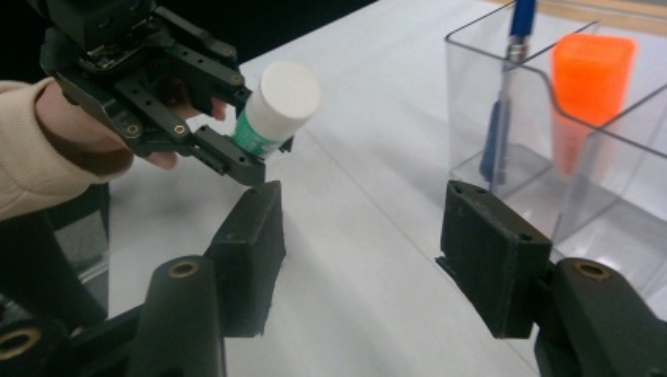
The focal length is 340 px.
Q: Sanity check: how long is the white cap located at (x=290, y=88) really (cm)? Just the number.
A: 3.8
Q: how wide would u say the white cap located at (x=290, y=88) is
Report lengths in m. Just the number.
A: 0.025
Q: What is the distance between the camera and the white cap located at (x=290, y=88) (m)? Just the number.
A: 0.156
